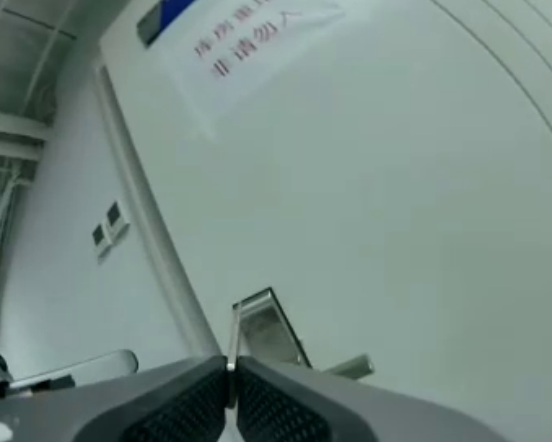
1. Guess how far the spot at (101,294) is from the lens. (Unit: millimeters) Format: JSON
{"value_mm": 587}
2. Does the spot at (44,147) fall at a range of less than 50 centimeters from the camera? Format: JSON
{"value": false}
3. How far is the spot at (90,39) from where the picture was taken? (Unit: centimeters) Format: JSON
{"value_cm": 76.4}
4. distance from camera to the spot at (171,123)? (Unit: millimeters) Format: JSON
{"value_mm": 412}
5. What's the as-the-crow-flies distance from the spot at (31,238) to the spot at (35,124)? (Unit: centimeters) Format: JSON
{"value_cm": 57.0}
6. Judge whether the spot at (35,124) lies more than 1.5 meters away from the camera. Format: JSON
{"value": false}
